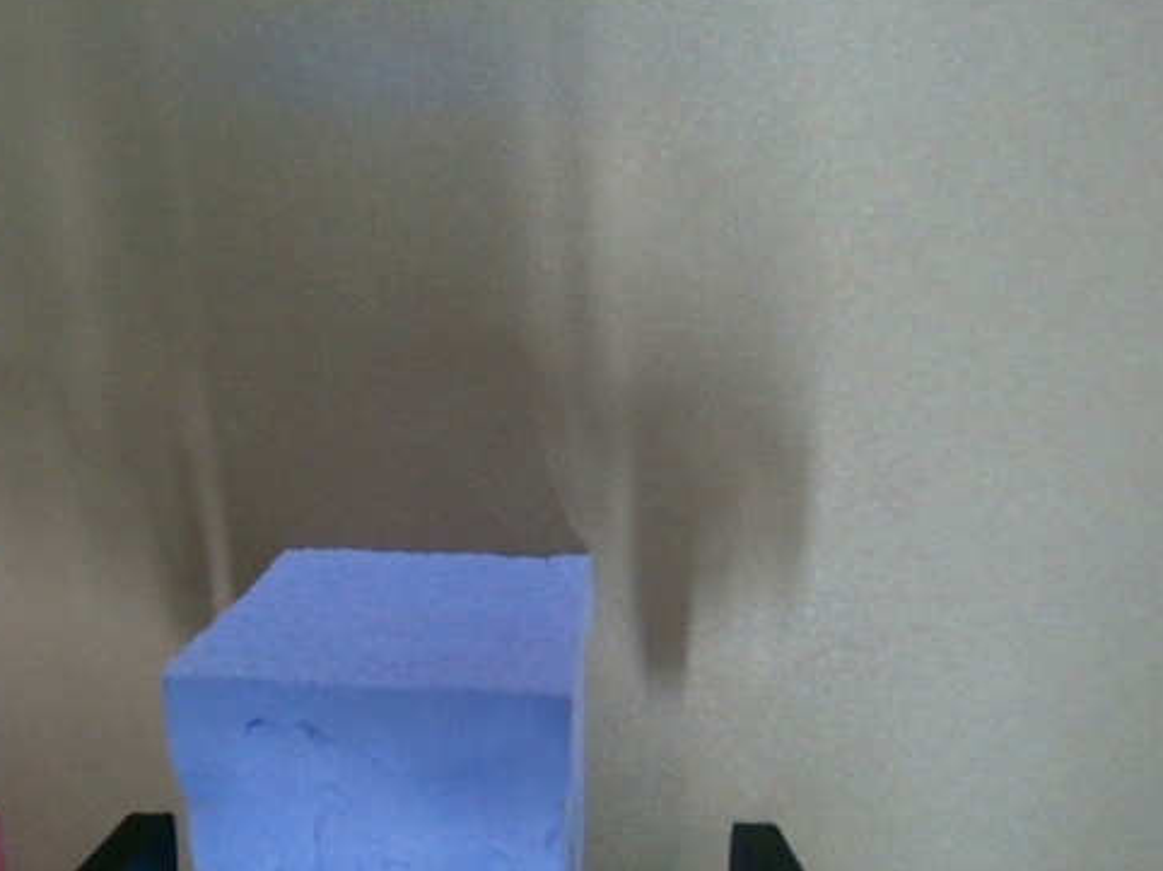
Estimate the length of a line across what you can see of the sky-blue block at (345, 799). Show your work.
True size ≈ 5.6 cm
Opposite edges: (183, 795), (579, 806)
Size in pixels = √((579 − 183)² + (806 − 795)²) = 396 px
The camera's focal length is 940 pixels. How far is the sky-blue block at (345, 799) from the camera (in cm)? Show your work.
Distance from the camera = focal length × true size / size in pixels = 940 × 5.6 / 396 = 13.3 cm
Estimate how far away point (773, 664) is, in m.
0.183
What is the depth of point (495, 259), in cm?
16.5
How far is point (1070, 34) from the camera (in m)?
0.148
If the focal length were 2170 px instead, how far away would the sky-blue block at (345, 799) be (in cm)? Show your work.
Distance from the camera = focal length × true size / size in pixels = 2170 × 5.6 / 396 = 30.7 cm
